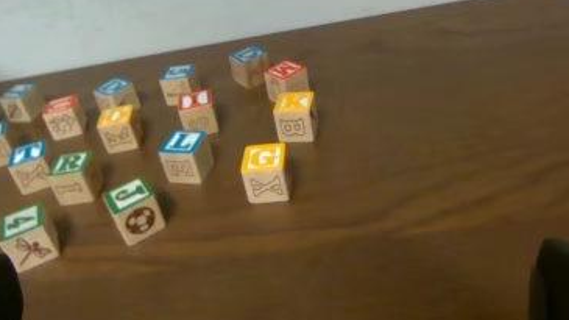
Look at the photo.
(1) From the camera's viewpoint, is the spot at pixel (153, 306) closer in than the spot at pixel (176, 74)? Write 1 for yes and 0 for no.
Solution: 1
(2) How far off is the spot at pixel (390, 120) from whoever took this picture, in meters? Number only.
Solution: 0.417
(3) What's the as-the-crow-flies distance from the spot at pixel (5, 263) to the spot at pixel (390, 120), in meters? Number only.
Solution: 0.358
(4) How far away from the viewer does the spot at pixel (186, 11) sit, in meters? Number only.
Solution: 0.588
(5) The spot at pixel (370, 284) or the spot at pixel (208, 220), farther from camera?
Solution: spot at pixel (208, 220)
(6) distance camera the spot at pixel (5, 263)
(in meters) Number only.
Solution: 0.091
